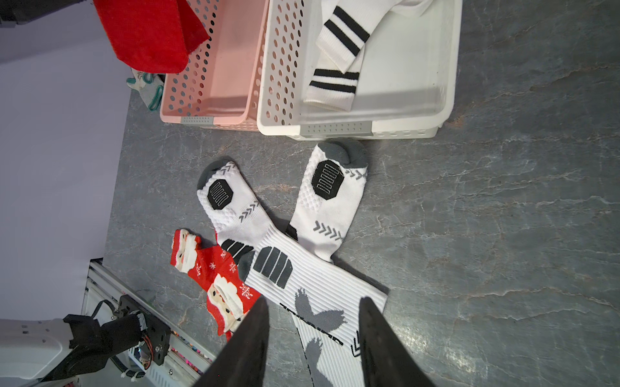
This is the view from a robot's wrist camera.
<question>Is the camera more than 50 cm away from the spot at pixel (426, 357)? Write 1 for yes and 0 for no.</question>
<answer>0</answer>
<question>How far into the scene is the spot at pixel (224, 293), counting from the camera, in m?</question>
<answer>~0.36 m.</answer>
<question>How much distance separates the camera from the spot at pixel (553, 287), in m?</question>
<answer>~0.20 m.</answer>
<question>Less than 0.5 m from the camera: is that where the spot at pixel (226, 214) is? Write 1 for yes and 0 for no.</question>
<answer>1</answer>
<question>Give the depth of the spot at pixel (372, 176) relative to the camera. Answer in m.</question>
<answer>~0.29 m.</answer>
